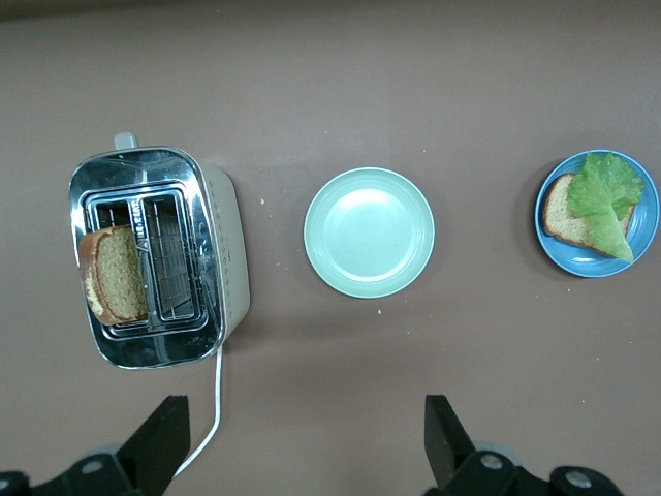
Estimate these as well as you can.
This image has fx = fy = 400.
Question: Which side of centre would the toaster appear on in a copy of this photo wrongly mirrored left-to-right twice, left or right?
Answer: Left

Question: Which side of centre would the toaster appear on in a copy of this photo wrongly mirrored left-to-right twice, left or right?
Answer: Left

